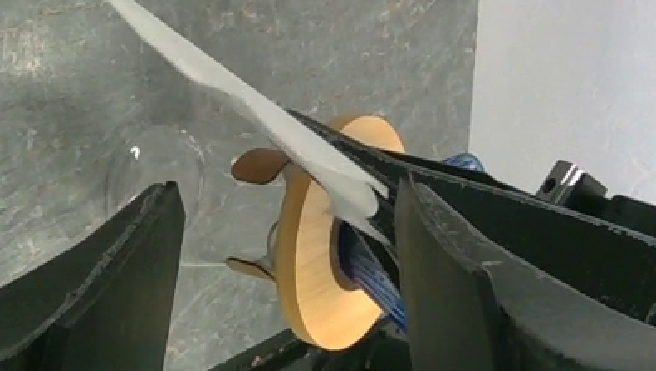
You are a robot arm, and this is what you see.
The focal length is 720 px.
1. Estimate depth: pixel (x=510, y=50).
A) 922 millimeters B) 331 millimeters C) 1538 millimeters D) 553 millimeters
A
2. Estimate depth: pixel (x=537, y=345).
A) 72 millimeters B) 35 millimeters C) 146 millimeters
A
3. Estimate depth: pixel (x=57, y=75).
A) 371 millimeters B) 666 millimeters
A
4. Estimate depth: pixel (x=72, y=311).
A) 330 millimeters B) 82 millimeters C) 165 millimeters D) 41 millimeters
B
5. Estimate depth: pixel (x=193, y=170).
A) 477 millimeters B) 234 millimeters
A
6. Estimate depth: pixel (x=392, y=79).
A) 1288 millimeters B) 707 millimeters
B
